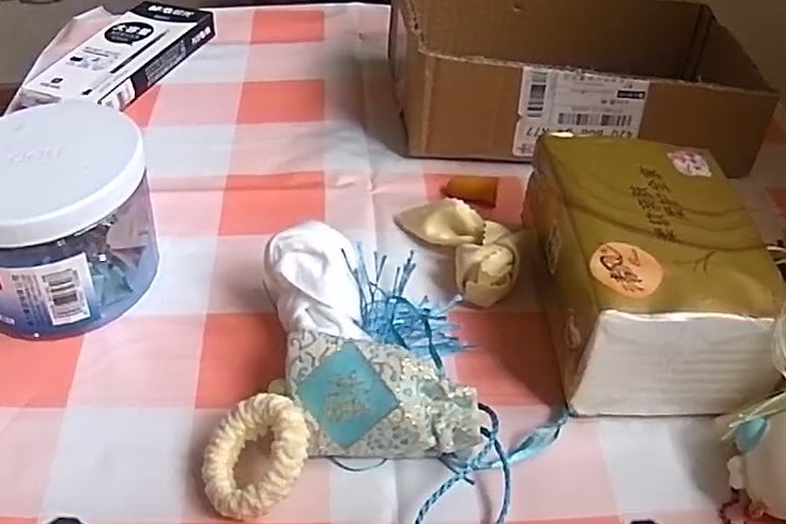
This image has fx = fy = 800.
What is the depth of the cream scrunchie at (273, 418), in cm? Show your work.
Actual size ~ 4.8 cm
Opposite edges: (225, 516), (285, 397)
Apparent size = sqrt((285 - 225)**2 + (516 - 397)**2) = 133 px
Depth = focal length * actual size / apparent size = 800 * 4.8 / 133 = 28.9 cm
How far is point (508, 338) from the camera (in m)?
0.36
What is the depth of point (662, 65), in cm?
53.8
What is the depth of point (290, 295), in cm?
33.8
